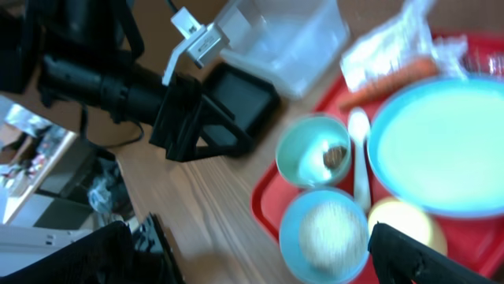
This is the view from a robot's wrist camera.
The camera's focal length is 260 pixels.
If the pale blue plate at [436, 140] is your reference, is the orange carrot at [420, 69] up or down in this image?
(a) up
(b) down
a
Determine whether the gripper fingers lie to the left or right of the pale blue plate at [436, 140] in image coordinates.
(a) left
(b) right
a
quick one: gripper goes right, does it move toward the orange carrot at [420, 69]?
(a) Yes
(b) No
a
